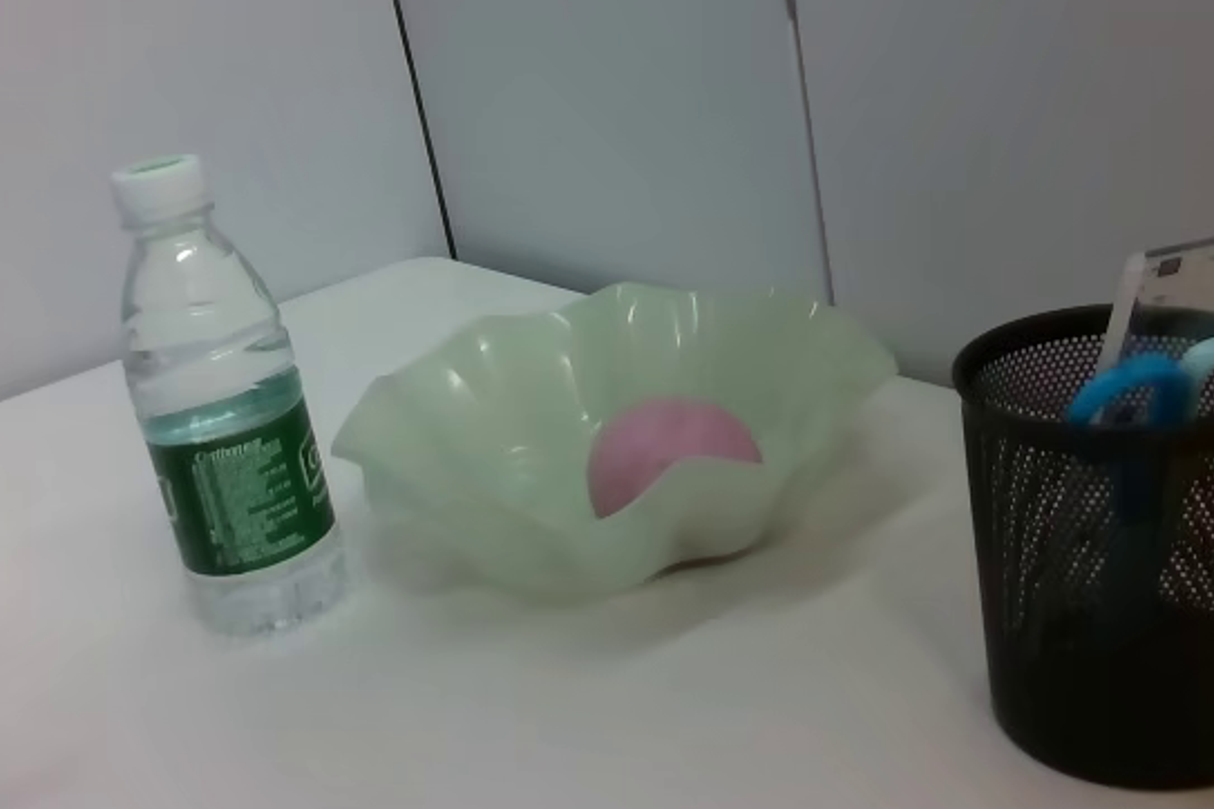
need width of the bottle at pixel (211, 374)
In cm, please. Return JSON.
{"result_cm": 5.7}
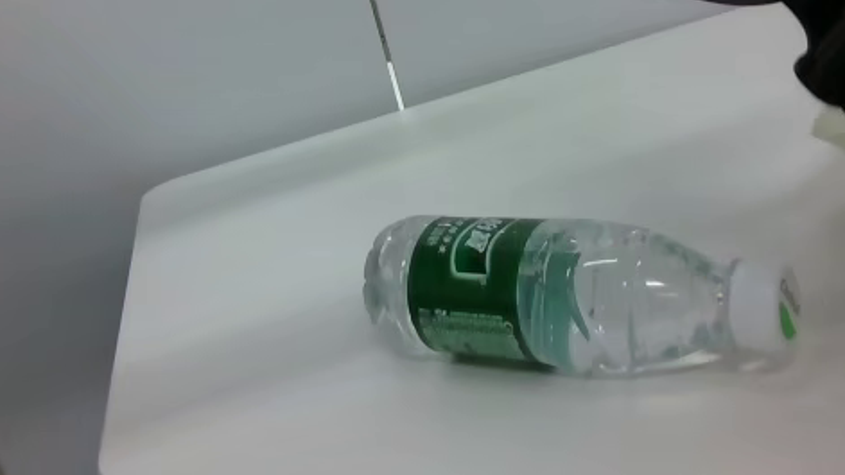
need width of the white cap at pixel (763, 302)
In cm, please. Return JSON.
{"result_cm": 2.5}
